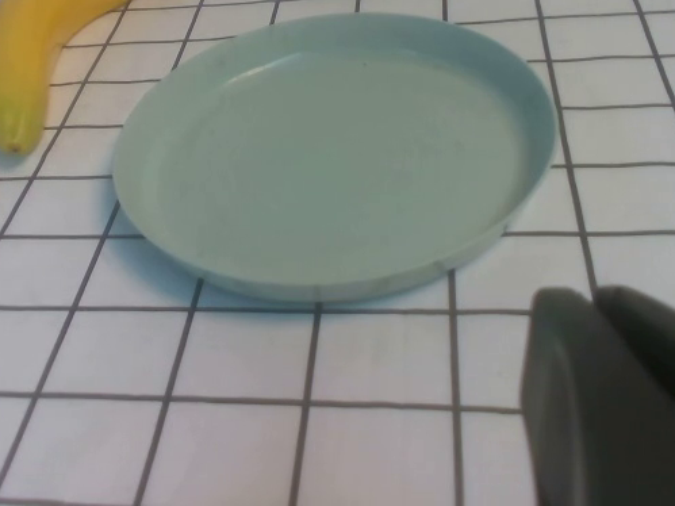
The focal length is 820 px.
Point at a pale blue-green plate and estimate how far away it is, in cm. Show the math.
Position in the image: (338, 157)
Endpoints: (114, 178), (557, 137)
Size in the image = √((557 − 114)² + (178 − 137)²) = 445 px
Real size ≈ 18.7 cm
Distance = focal length × real size / size in the image = 820 × 18.7 / 445 = 34.5 cm
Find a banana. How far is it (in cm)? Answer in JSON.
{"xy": [53, 2], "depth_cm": 45.1}
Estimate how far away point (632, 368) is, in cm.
9.2
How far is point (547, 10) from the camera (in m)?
0.444
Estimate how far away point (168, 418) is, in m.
0.278
